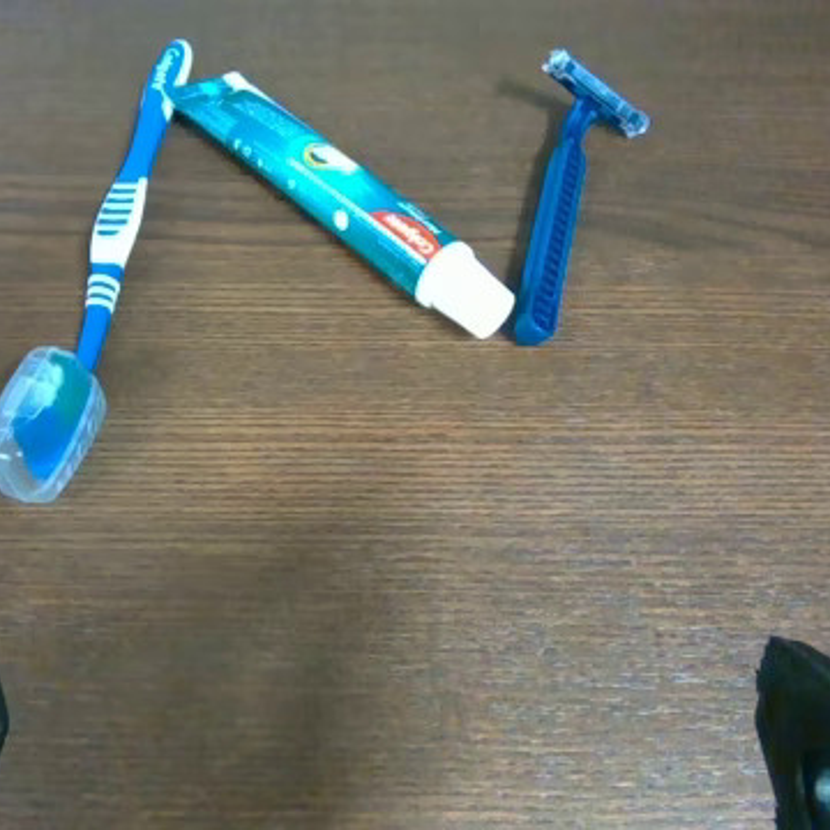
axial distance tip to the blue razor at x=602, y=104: 217 mm
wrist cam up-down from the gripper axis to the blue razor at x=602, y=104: up 61 mm
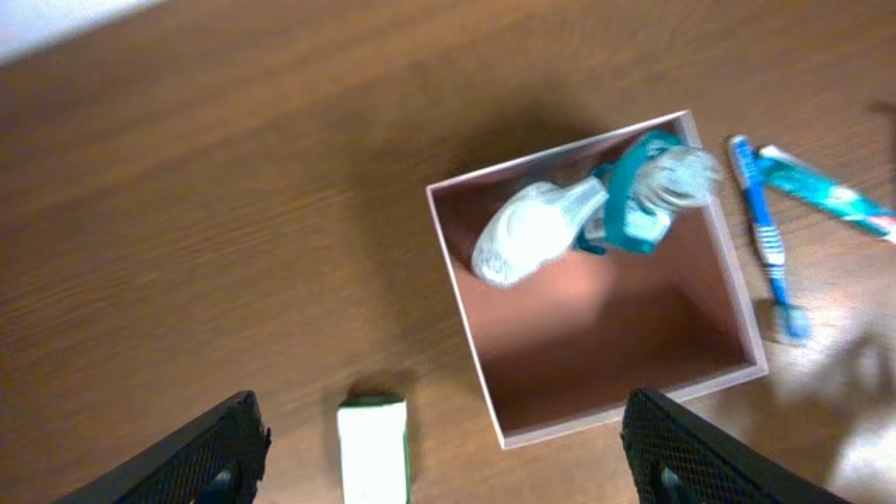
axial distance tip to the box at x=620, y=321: 268 mm
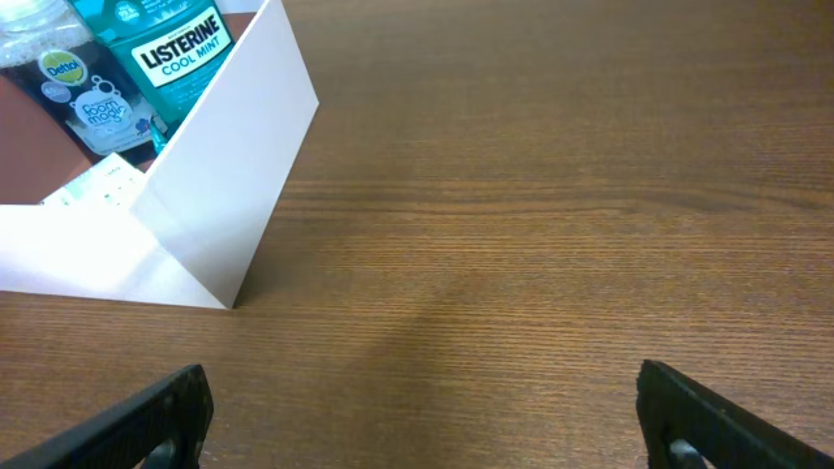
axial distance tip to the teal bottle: 197 mm
